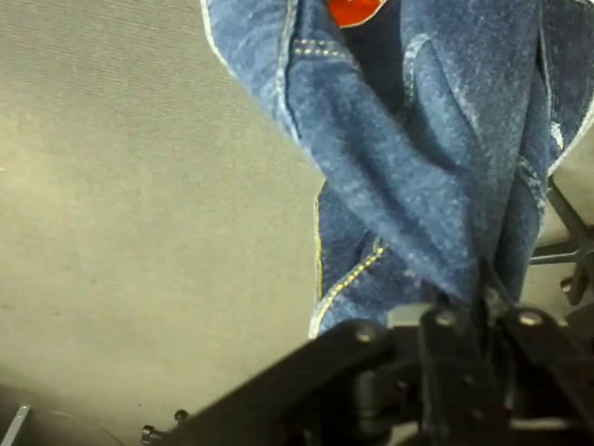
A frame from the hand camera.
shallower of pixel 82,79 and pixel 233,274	pixel 82,79
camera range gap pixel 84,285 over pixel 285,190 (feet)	1.8
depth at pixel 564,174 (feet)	5.8
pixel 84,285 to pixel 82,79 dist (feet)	3.5
